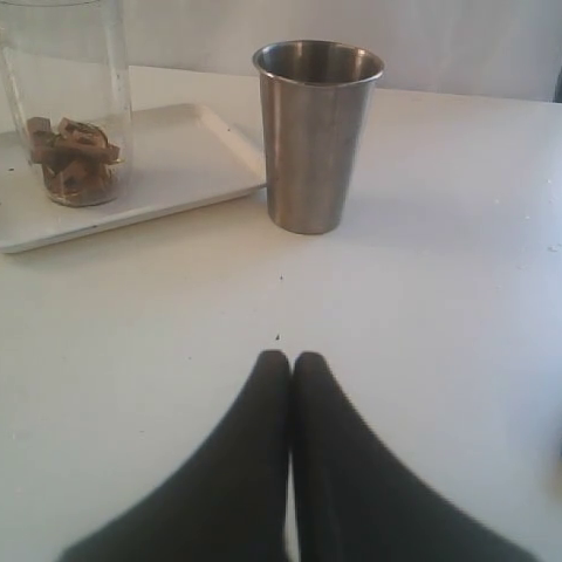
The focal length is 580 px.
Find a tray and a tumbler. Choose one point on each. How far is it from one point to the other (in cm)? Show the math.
Tray: pixel (186, 158), depth ≈ 55.2 cm
Tumbler: pixel (315, 134), depth ≈ 38.3 cm
Difference across the image ≈ 11.5 cm
Depth difference = 55.2 − 38.3 = 16.9 cm
Straight-line distance = √(difference across the image² + depth difference²) = √(11.5² + 16.9²) = 20.4 cm
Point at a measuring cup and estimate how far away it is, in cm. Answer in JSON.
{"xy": [64, 98], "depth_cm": 39.9}
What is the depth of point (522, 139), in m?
0.62
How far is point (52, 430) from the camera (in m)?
0.30
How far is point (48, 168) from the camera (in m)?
0.44
